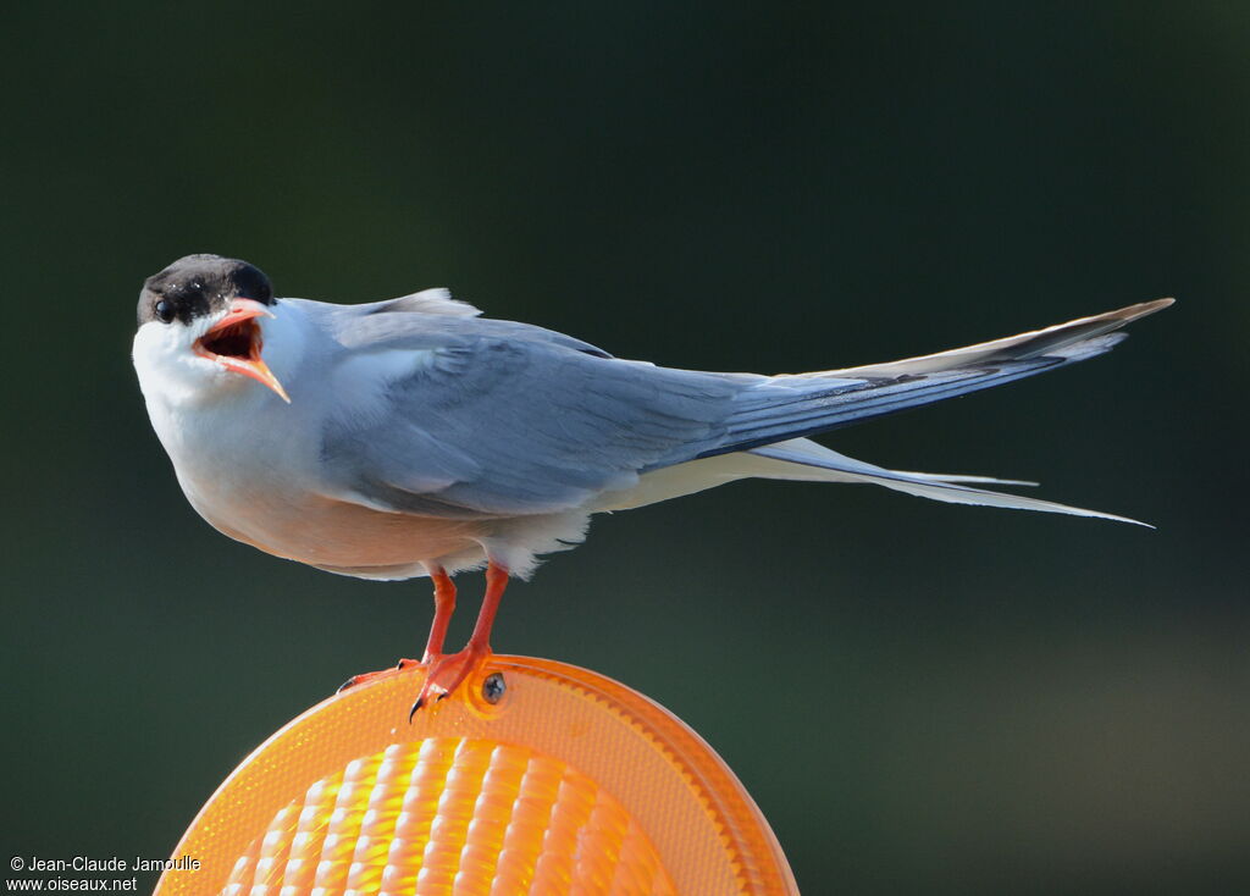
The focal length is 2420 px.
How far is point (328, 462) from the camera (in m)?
0.73
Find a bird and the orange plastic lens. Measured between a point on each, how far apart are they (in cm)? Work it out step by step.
Bird: pixel (501, 426), depth ≈ 77.9 cm
Orange plastic lens: pixel (481, 796), depth ≈ 66.4 cm
Gap in the image plane ≈ 10.2 cm
Depth gap = 77.9 − 66.4 = 11.5 cm
Distance = √(gap in the image plane² + depth gap²) = √(10.2² + 11.5²) = 15.4 cm
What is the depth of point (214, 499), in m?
0.73
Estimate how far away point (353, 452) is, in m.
0.74
